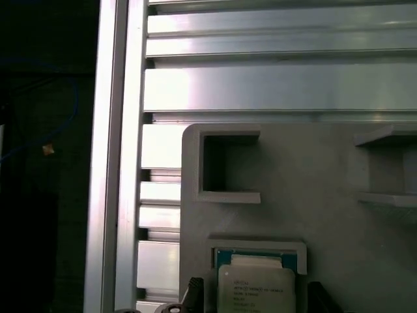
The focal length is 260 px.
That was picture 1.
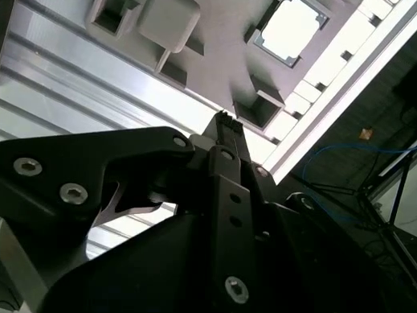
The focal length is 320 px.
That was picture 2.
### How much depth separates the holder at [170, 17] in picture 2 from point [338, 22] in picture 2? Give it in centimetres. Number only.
13.3

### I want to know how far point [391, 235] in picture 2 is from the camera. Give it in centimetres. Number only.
113.1

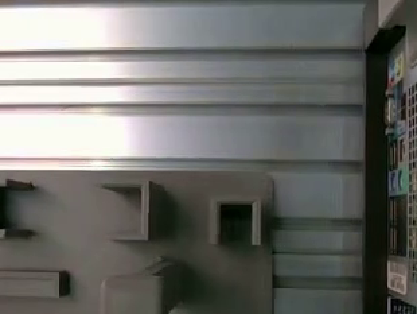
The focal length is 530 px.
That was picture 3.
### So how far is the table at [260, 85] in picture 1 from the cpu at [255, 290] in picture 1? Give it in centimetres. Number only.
12.5

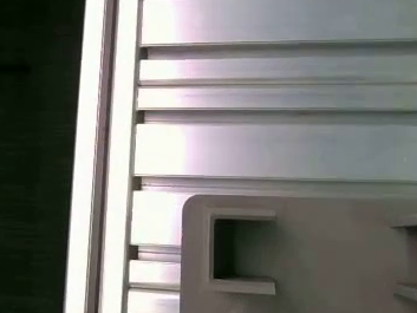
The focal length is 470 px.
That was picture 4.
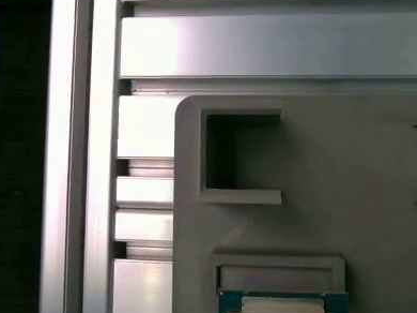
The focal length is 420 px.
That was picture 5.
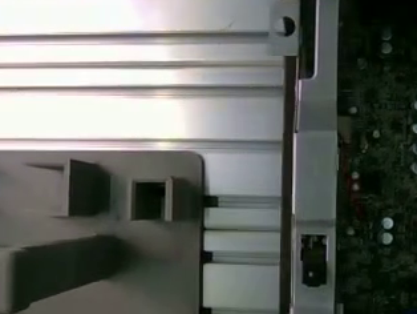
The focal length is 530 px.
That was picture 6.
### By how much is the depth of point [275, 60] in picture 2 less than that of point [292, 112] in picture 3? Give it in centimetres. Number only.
6.2

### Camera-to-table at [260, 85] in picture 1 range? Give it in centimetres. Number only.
17.2

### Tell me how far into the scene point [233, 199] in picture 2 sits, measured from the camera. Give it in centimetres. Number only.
9.9

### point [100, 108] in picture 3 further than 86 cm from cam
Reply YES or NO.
NO.

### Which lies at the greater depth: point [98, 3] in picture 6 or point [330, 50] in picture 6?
point [98, 3] in picture 6

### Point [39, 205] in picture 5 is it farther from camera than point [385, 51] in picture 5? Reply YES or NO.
YES.

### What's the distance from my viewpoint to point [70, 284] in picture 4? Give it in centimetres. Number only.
25.5

